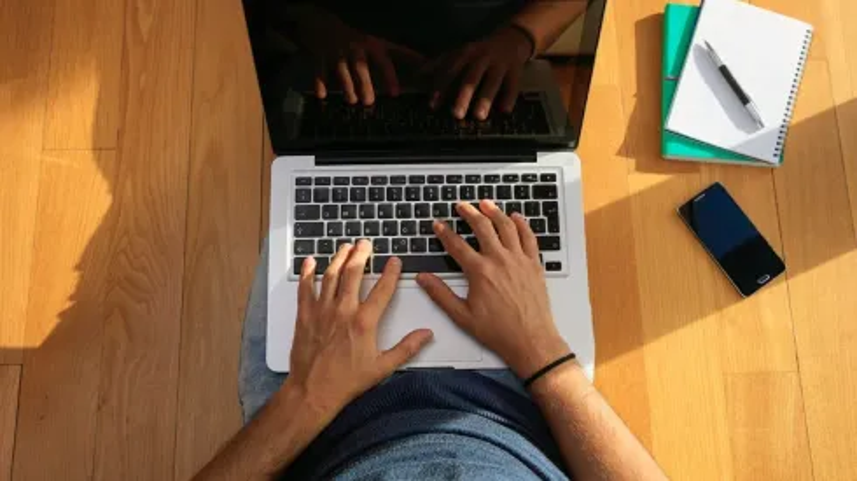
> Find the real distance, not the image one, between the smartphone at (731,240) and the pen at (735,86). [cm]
About 18.1 cm apart.
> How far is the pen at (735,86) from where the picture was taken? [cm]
It's roughly 146.1 cm from the lens.
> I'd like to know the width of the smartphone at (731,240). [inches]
Close to 2.3 in.
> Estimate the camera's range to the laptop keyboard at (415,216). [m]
It's about 1.365 m away.
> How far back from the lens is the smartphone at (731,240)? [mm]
Estimated at 1430 mm.
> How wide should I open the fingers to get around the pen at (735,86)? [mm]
Maybe 9 mm.
